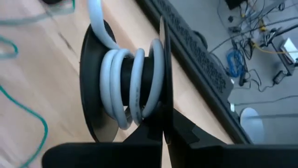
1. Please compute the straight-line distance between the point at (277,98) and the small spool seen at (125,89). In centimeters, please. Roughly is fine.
roughly 245 centimeters
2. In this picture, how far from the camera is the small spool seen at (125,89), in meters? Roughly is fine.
Approximately 0.08 meters.
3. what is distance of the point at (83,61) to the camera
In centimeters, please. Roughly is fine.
Approximately 7 centimeters.
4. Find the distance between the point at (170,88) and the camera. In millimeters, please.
The depth is 71 millimeters.
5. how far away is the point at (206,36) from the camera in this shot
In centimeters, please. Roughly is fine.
Approximately 155 centimeters.
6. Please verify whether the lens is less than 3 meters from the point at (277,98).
Yes
